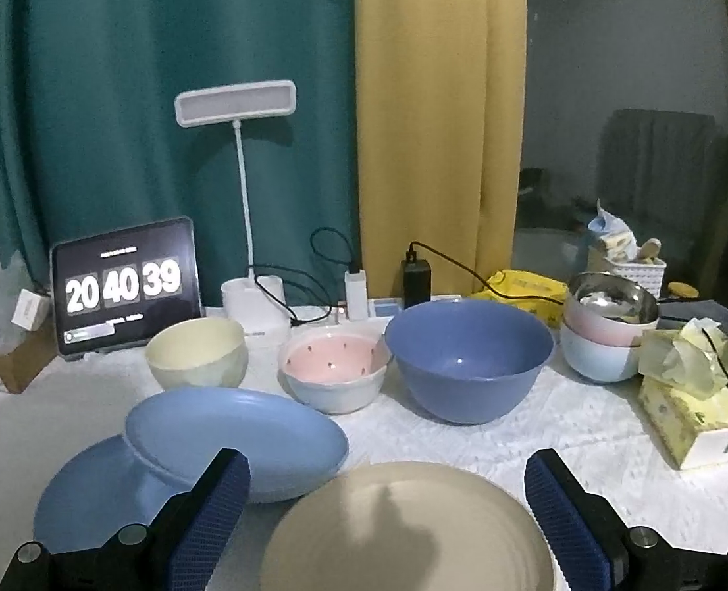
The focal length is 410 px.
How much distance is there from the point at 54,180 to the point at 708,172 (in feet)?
5.435

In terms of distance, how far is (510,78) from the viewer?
1.490 ft

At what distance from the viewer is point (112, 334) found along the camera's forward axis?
1.697 feet

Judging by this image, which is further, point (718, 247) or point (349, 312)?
point (718, 247)

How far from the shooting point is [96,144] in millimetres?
527

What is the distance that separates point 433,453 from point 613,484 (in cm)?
17.0

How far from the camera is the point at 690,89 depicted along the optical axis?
0.775 meters

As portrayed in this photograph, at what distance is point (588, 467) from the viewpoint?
0.299 metres

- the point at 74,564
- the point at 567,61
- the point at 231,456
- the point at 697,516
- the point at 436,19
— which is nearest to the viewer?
the point at 74,564

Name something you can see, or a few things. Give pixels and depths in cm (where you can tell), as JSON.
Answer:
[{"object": "beige plate", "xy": [408, 576], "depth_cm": 22.4}, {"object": "pink-lined bowl", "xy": [336, 372], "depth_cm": 46.4}, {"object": "desk lamp", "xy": [237, 102], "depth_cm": 45.2}, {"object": "tissue box", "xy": [694, 411], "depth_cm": 26.8}, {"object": "big blue bowl", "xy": [467, 359], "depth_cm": 44.5}, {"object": "cream bowl", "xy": [197, 359]}]

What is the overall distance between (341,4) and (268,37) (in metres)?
0.113

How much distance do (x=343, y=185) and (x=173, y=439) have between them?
1.400 ft

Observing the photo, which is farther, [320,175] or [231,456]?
[320,175]

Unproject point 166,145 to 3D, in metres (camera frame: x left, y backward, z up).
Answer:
(0.310, -0.555, 0.243)

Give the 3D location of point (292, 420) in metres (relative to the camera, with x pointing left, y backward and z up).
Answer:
(0.072, -0.383, -0.122)

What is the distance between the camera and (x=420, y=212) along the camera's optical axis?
55.4 centimetres

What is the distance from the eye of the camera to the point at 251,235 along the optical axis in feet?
1.817

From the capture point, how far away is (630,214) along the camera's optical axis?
0.890m
